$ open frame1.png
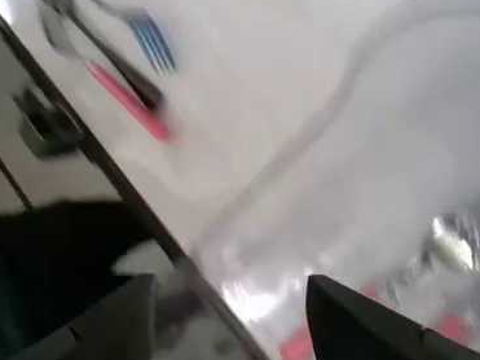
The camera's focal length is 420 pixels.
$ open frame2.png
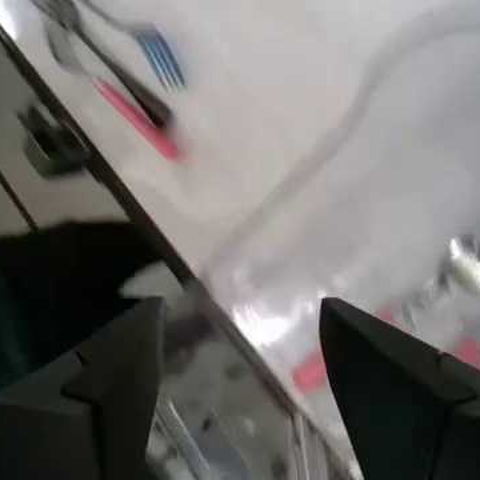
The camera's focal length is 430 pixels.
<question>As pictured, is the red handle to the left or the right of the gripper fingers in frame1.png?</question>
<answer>left</answer>
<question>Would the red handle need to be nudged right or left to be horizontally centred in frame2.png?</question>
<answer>right</answer>
